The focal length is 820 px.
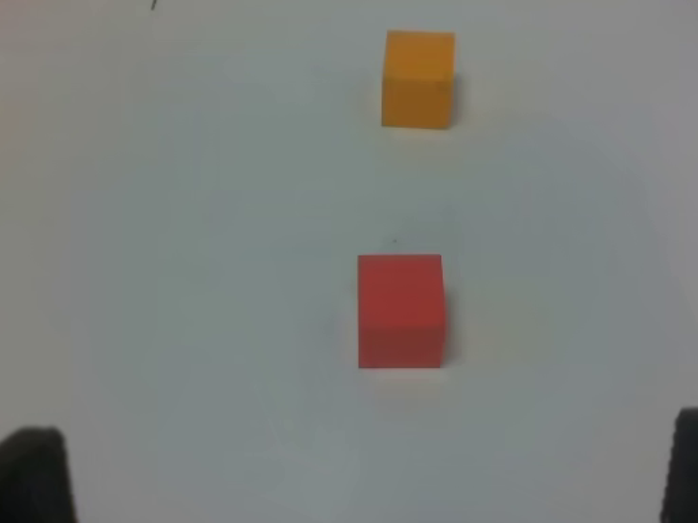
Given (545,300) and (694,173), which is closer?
(545,300)

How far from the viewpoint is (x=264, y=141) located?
49.6 centimetres

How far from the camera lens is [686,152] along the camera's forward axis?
498 millimetres

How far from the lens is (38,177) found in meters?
0.47

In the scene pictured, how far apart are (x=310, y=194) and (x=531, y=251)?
0.416ft

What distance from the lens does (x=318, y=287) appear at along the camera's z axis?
0.43 metres

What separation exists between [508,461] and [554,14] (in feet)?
1.11

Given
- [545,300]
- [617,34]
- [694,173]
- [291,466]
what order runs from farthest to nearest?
[617,34]
[694,173]
[545,300]
[291,466]

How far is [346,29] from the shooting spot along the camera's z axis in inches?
22.21

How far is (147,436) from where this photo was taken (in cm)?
37.6

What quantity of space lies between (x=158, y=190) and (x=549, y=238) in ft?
0.72

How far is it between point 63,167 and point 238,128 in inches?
4.12

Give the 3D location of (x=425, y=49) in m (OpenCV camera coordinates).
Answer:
(0.045, -0.125, 0.488)

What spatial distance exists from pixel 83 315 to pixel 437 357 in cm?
17.8

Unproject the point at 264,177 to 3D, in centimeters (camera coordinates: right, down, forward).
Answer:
(-4.9, -4.9, 47.8)

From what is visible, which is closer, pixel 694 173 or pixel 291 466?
pixel 291 466

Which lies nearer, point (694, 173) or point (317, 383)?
point (317, 383)

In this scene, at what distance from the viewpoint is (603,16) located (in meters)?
0.58

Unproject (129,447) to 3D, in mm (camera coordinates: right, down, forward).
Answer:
(-98, 84, 372)

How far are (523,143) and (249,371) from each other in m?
0.22

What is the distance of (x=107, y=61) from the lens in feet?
1.76

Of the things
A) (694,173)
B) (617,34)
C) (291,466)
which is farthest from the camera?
(617,34)

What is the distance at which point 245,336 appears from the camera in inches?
16.17
